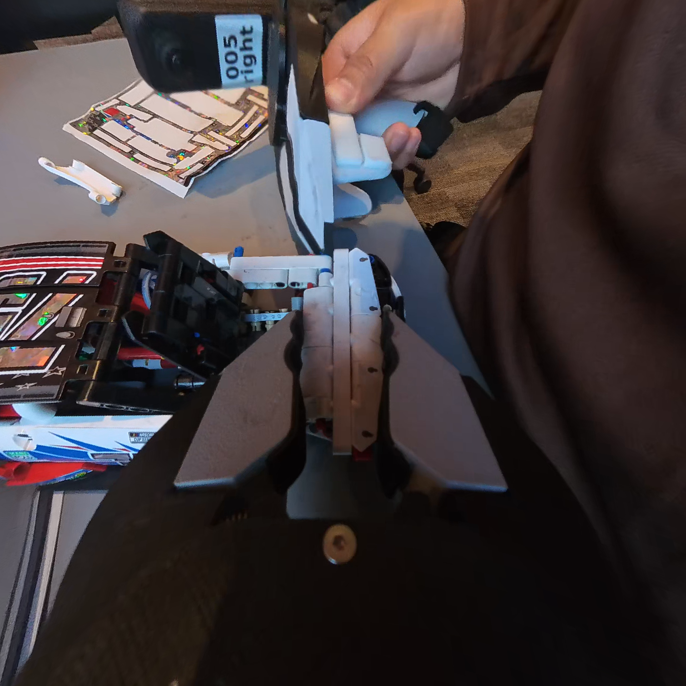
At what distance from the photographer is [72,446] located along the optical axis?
126mm

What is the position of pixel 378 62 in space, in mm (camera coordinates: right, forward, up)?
(20, 163, 159)

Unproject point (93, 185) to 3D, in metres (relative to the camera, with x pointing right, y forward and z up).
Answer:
(-0.209, 0.241, 0.132)

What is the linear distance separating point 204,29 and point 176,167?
0.108 m

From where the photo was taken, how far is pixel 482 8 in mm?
174

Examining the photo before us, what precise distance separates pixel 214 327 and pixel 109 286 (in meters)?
0.048

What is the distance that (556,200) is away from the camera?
142mm

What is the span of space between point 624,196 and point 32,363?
238 mm

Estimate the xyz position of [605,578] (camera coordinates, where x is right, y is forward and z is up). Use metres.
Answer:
(0.045, 0.049, -0.040)

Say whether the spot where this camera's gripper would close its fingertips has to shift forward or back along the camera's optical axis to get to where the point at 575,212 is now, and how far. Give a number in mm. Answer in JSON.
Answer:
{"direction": "back", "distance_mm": 18}

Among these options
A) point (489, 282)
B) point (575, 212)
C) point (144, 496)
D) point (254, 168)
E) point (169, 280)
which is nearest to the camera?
point (144, 496)

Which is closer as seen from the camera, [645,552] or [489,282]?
[645,552]

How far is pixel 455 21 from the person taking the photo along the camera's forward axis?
174mm

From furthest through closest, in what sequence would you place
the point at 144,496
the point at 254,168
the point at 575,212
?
1. the point at 254,168
2. the point at 575,212
3. the point at 144,496

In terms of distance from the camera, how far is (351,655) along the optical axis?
0.039 m

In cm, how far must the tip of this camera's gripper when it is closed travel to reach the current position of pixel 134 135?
29.1

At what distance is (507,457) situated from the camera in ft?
0.225

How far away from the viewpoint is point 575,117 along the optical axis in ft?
0.460

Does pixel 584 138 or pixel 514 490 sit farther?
pixel 584 138

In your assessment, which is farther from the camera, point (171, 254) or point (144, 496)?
point (171, 254)

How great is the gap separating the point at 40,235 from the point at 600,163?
0.360 meters

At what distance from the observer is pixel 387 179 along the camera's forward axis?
0.825 ft

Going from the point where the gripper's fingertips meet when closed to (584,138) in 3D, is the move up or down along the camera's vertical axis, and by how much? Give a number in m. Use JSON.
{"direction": "up", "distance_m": 0.081}

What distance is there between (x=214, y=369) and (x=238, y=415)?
5.7cm

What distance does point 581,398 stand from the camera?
121 mm

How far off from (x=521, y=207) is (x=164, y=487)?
0.700ft

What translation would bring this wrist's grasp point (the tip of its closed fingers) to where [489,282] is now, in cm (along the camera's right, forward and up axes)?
(8.9, 2.3, 2.2)
